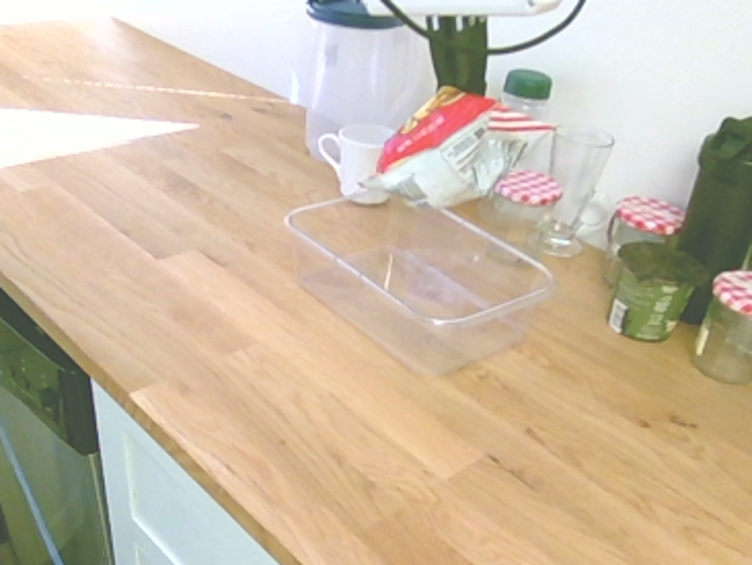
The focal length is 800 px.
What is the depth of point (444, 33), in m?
0.663
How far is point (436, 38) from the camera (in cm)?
67.2
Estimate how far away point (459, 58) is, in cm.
66.2
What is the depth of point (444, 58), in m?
0.675
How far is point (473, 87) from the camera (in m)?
0.678
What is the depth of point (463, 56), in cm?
65.8
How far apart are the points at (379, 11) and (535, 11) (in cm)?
17.3
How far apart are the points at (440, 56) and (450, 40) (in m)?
0.019
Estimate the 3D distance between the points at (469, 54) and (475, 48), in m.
0.008
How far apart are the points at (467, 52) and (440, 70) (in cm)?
3.5
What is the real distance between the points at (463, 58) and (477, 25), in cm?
2.7
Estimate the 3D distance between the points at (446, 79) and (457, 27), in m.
0.044
